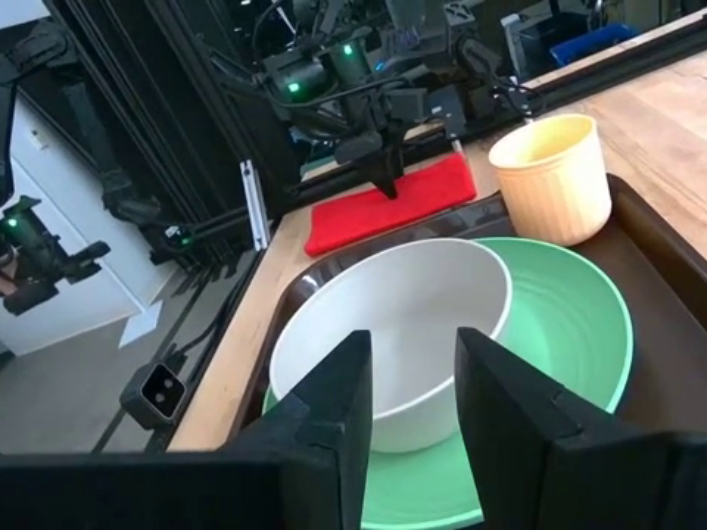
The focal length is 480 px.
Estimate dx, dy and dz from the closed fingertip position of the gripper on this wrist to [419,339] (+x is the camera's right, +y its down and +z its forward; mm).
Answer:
(40, 41, 274)

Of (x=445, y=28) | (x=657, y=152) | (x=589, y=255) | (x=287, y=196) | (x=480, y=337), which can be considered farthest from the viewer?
(x=287, y=196)

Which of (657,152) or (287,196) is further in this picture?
(287,196)

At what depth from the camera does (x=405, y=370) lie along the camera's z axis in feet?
1.195

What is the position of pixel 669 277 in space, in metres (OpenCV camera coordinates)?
(0.218, 0.009, 0.320)

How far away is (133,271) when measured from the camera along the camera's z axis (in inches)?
131.43

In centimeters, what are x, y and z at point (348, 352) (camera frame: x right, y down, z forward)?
(-0.1, 1.7, 9.0)

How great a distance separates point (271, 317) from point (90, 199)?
3165 mm

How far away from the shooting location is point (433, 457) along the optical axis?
292mm

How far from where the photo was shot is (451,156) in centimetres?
68.8

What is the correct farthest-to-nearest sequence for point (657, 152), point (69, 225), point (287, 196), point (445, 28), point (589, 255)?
point (69, 225), point (287, 196), point (445, 28), point (657, 152), point (589, 255)

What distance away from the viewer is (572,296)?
1.065 ft

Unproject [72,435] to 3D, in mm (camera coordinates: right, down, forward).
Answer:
(-1409, 856, 2402)

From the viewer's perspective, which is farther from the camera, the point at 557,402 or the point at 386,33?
the point at 386,33

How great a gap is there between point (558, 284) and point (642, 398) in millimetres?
98

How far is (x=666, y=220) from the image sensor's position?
1.250 ft

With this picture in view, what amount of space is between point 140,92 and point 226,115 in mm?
2453

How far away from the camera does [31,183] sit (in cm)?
284.1

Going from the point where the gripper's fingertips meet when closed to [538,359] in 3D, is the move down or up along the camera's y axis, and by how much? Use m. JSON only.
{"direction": "down", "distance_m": 0.045}

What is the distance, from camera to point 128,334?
3.147 meters

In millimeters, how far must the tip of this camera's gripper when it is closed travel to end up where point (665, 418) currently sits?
219

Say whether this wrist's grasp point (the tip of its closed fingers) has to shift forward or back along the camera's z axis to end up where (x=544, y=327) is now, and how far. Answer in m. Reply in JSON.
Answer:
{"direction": "forward", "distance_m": 0.224}

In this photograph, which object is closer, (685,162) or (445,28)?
(685,162)

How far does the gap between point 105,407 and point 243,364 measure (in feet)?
7.916

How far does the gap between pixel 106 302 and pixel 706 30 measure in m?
3.529

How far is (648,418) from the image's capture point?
0.254 m

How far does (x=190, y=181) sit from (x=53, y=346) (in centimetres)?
172.2
